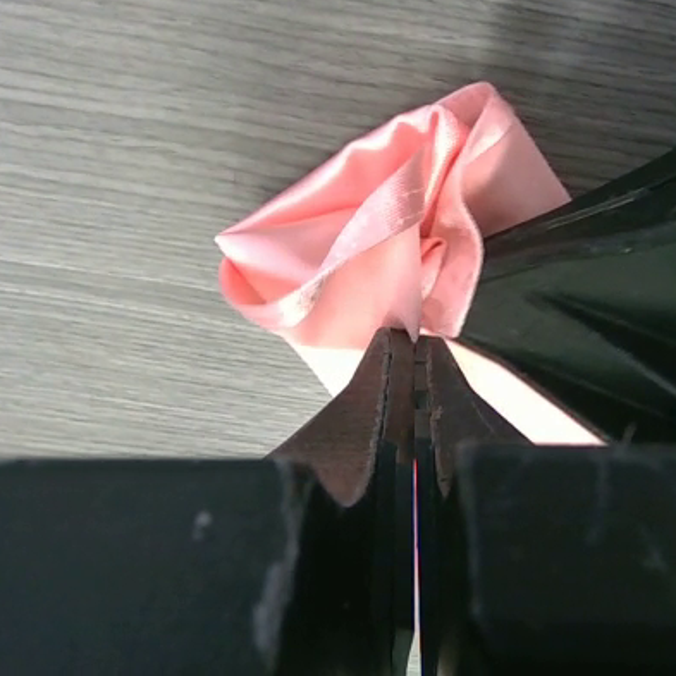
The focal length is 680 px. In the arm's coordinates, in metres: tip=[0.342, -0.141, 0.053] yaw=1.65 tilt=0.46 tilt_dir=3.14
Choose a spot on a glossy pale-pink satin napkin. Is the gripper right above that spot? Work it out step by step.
Glossy pale-pink satin napkin: at (368, 245)
Going straight down, the gripper lands at: (406, 274)
Gap right in the picture ≈ -0.009 m
Gap up in the picture ≈ 0.022 m
Picture right, in the arm's axes = (cos(yaw), sin(yaw)) = (cos(1.65), sin(1.65)) = (-0.079, 0.997)
Picture up, in the arm's axes = (-sin(yaw), cos(yaw)) = (-0.997, -0.079)
Move = gap right * picture right + gap up * picture up = -0.009 * (-0.079, 0.997) + 0.022 * (-0.997, -0.079) = (-0.021, -0.011) m
Target = tip + move = (0.342, -0.141) + (-0.021, -0.011) = (0.321, -0.152) m
Distance to move = sqrt((-0.021)^2 + (-0.011)^2) = 0.024 m
Lined up (within 0.02 m)? 0.024 >= 0.02, so no
